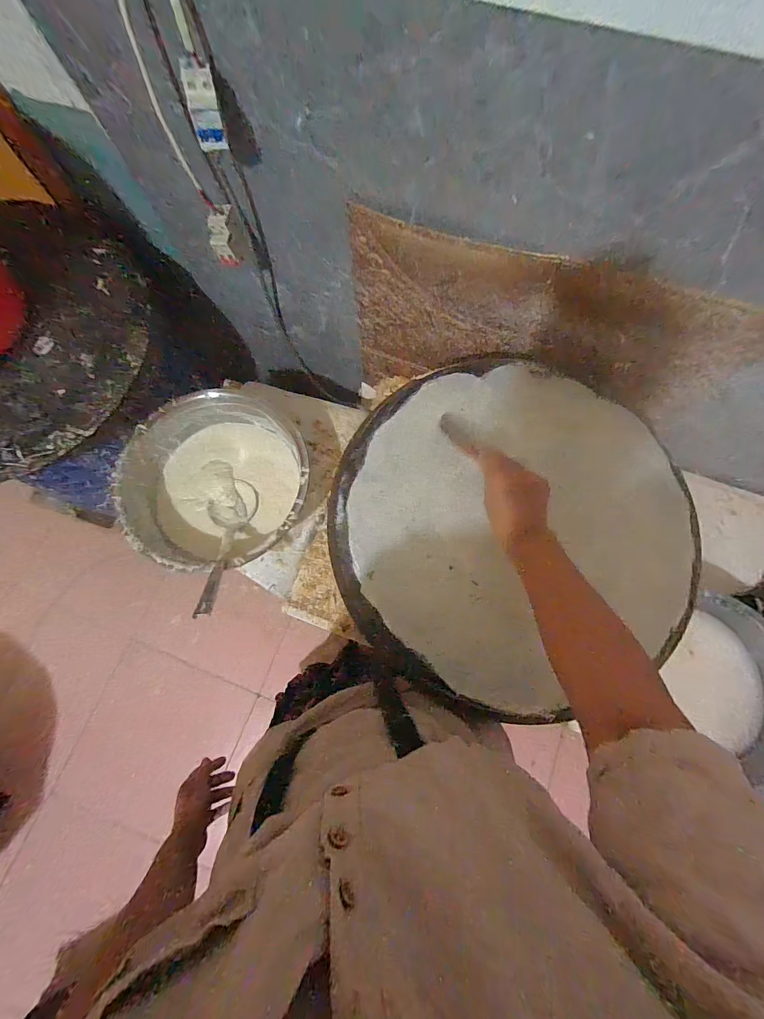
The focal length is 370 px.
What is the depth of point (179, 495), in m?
0.750
